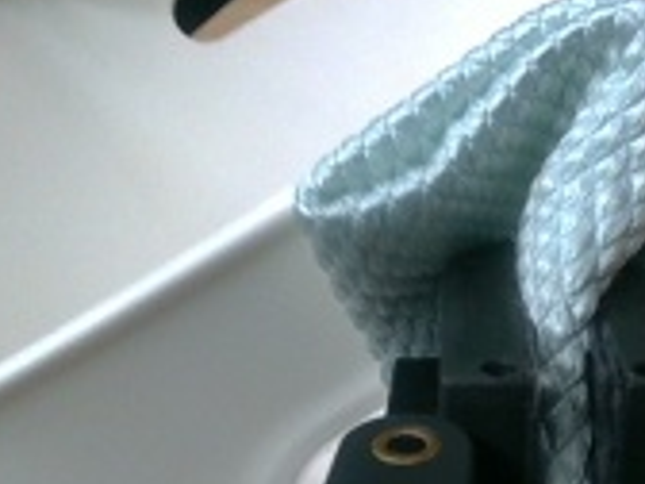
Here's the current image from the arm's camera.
### Which object, the spot at (101, 86) or the spot at (97, 466), has more distance to the camera?
spot at (101, 86)

### How far is the spot at (59, 67) from where the picture was taken (cm)? Round it. Number only.
30

### please estimate depth for the spot at (289, 451)
(in cm) Round it. Number only.
13

### Guess how far the spot at (243, 124) is from the lens. (in cm) Round it. Number only.
33

### Would you say the spot at (90, 428) is behind the spot at (573, 355), depth-wise, from the camera's view?
Yes

